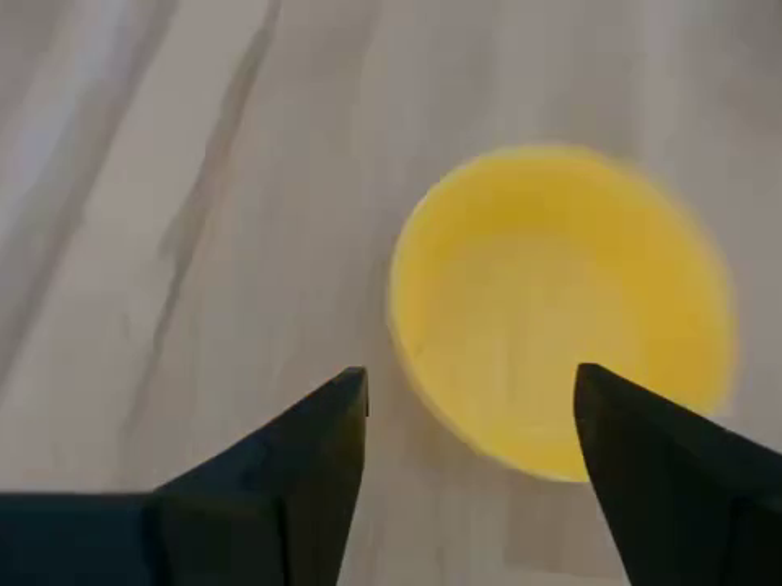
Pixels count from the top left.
How far is the yellow bowl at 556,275 beyond where the jaws currently end, along the gripper axis, in mm?
Answer: around 121 millimeters
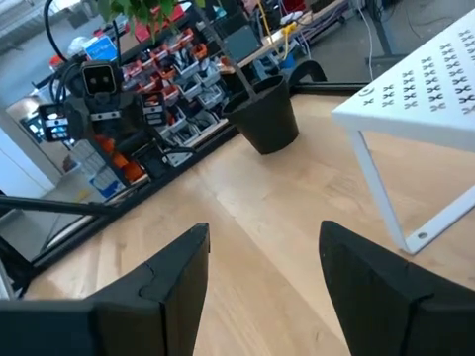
How far is the white rack at 459,98 beyond where the jaws currently end, along the gripper axis, in mm?
Answer: around 54 millimeters
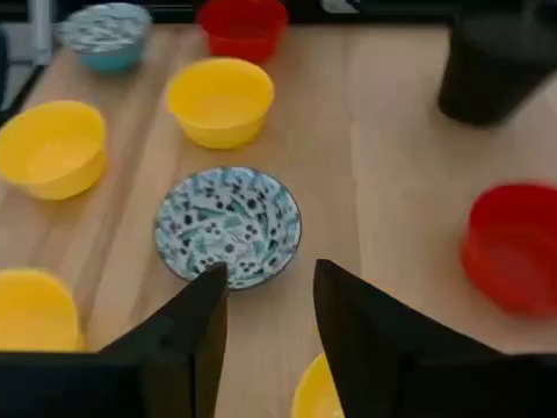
How far is the red mini bowl at 533,239 beyond where the jaws currently end, along the gripper axis, in mm?
Answer: around 207 millimeters
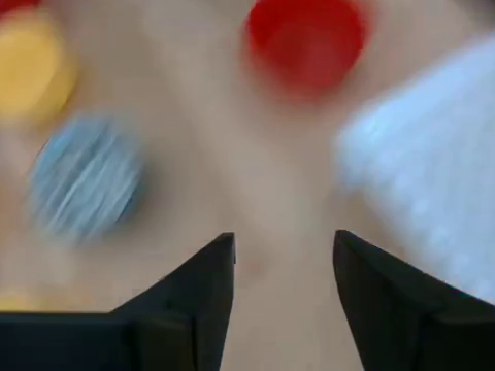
How far is the red bowl at 307,34 beyond where the jaws currently end, along the gripper axis, in mm?
Answer: around 285 millimeters
